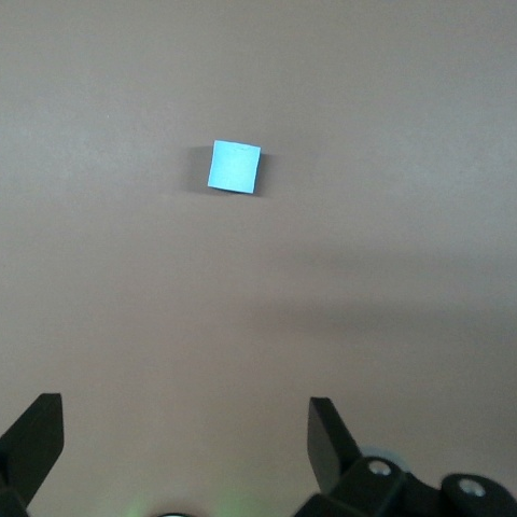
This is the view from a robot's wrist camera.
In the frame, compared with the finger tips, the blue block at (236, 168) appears higher.
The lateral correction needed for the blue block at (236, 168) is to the right.
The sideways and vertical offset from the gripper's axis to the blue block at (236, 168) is 41 millimeters right and 151 millimeters up.
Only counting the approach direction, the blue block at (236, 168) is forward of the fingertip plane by 390 millimeters.
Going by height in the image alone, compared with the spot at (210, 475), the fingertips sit higher.
